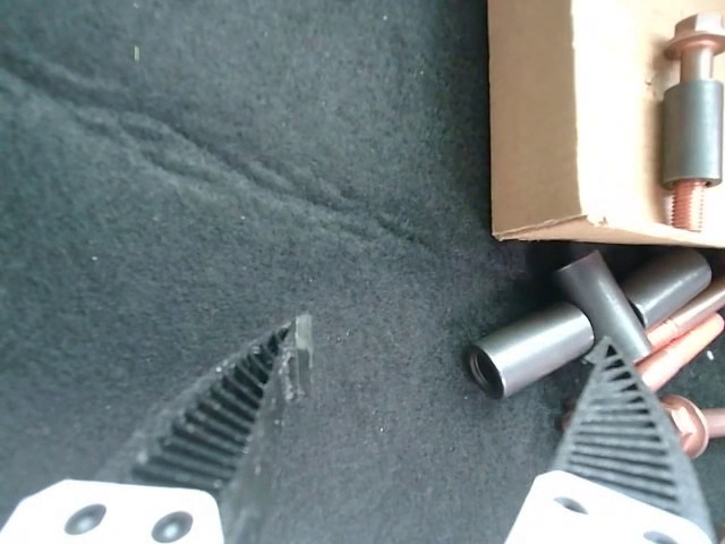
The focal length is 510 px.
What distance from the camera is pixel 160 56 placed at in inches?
5.21

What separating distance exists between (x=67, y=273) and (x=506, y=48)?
0.435ft

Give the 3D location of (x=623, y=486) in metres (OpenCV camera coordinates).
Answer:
(0.051, 0.042, 0.097)

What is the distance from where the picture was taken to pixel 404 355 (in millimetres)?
146

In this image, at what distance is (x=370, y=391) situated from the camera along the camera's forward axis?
0.467 ft

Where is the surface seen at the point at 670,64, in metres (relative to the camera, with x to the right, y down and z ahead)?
(0.106, -0.067, 0.172)

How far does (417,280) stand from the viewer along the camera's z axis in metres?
0.149

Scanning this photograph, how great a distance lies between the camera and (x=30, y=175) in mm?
120

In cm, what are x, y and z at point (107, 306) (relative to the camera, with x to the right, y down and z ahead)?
(-5.9, 1.0, 12.4)

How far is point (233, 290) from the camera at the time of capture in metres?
0.133

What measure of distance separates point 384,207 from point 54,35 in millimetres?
93

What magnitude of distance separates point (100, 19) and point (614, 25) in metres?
0.151

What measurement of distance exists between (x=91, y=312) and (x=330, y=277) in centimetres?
5.9

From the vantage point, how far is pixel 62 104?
124 mm

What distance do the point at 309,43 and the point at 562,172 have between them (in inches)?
3.04

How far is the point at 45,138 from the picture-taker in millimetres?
122

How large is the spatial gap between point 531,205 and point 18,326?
12.8 centimetres

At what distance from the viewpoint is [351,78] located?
0.487 ft
